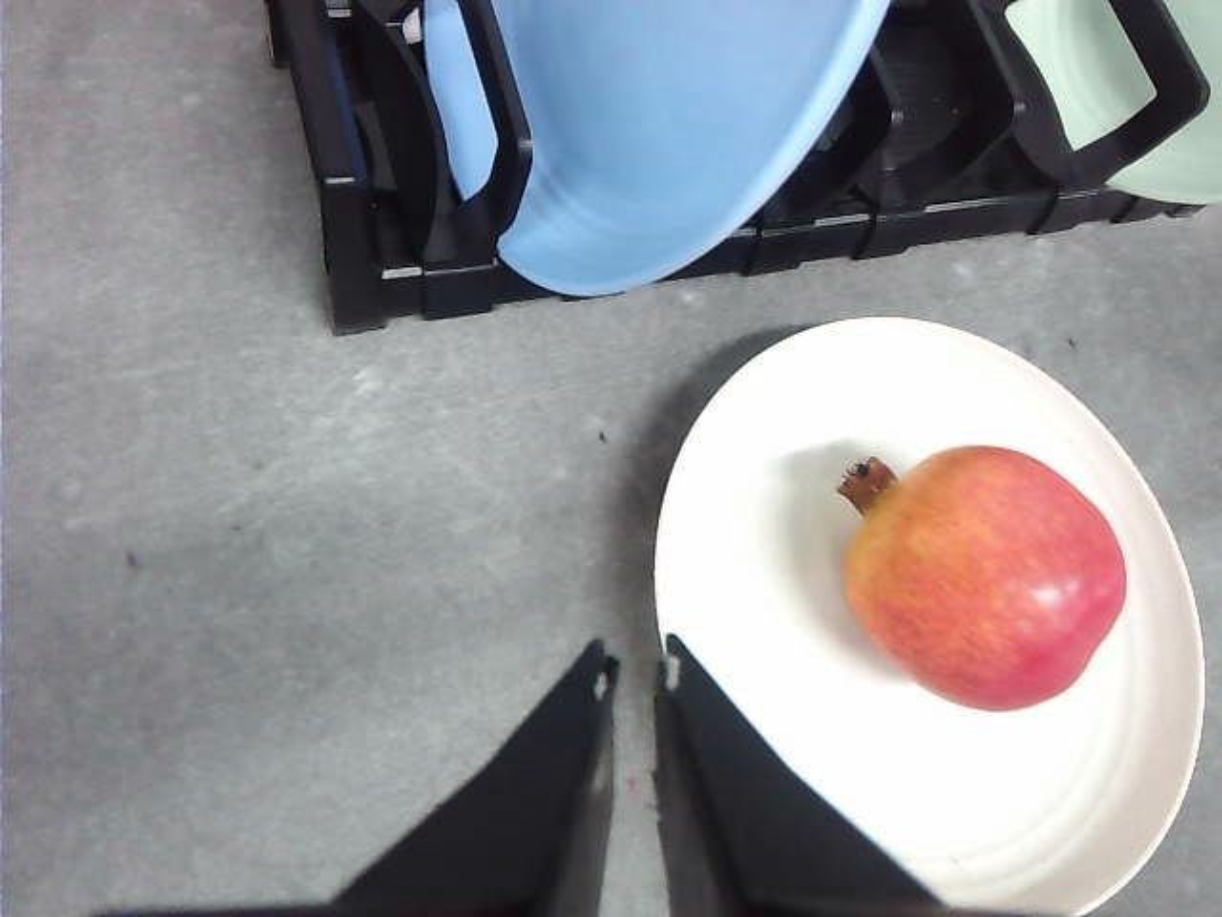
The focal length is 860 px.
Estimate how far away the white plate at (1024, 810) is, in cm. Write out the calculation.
Physical span ≈ 20.5 cm
Edge pixels: (731, 380), (1171, 820)
Apparent span = √((1171 − 731)² + (820 − 380)²) = 622 px
Distance from the camera = focal length × physical span ÷ apparent span = 860 × 20.5 ÷ 622 = 28.3 cm
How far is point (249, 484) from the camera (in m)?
0.266
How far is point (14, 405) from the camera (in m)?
0.255
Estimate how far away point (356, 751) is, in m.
0.251
